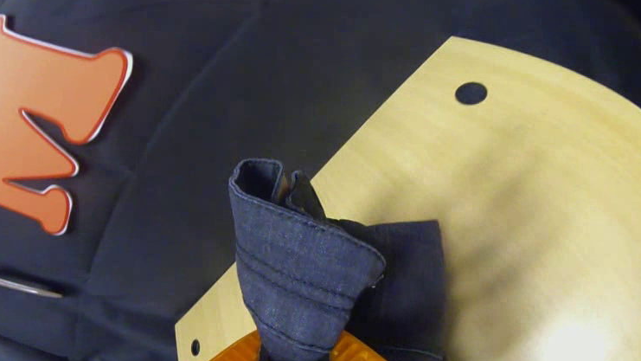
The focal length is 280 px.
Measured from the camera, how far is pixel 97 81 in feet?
0.739

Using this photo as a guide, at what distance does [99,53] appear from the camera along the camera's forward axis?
205mm

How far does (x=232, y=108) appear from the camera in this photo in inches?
13.61

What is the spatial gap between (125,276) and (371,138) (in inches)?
23.05

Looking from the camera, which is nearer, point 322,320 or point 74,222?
point 322,320

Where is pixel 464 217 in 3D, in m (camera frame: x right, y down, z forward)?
(0.171, 0.044, 0.294)

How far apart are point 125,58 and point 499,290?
0.492m

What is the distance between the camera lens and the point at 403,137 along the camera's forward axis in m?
0.423

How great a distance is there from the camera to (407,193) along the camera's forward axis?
374 mm

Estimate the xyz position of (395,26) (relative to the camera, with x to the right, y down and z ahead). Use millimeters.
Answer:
(125, -277, 364)

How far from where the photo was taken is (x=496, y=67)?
0.337m

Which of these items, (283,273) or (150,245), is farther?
(150,245)

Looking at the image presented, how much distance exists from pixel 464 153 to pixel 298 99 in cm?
24.4

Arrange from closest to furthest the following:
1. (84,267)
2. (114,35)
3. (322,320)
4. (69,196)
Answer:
(322,320) → (114,35) → (69,196) → (84,267)

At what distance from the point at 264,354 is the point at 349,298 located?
0.047 meters

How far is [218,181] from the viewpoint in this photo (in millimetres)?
414

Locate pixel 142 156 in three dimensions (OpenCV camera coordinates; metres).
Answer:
(-0.238, -0.045, 0.321)

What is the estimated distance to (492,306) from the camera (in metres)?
0.219

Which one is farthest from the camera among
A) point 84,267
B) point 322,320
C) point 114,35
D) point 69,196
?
point 84,267

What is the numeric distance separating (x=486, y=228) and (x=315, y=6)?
366mm

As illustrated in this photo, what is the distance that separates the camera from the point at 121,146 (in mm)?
296

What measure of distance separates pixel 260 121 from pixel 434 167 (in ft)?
0.825
